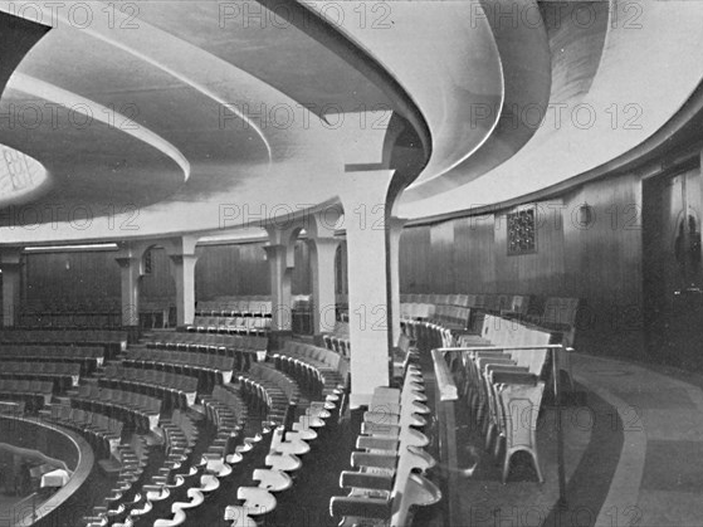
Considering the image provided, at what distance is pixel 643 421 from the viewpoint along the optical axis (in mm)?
6327

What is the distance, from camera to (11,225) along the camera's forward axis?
73.2 feet

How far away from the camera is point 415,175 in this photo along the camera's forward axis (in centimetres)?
1201

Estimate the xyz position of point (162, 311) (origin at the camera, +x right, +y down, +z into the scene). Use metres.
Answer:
(-6.64, 1.68, 26.86)

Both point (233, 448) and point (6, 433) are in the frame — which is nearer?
point (233, 448)

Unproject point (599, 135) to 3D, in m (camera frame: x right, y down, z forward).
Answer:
(3.92, -2.03, 12.15)

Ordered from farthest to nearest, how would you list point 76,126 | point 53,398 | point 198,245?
point 198,245 → point 53,398 → point 76,126

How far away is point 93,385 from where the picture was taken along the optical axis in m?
19.9

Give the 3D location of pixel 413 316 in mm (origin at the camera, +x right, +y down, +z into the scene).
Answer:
(1510, 1295, 18786)

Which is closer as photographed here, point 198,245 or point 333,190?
point 333,190

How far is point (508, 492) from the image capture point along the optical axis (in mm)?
4249

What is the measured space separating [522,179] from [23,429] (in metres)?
12.8

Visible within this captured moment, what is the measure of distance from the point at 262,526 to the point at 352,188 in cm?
572

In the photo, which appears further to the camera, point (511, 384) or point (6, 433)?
point (6, 433)

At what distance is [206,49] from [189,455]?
8.01 m

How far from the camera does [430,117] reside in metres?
9.80

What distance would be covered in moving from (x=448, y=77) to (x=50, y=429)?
503 inches

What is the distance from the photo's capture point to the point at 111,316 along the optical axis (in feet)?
85.9

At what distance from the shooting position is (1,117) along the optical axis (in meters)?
9.21

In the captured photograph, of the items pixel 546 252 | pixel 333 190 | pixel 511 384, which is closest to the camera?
pixel 511 384

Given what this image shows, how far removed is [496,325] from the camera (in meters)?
10.4

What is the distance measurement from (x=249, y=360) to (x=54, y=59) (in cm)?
1265

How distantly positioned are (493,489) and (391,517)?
58 cm
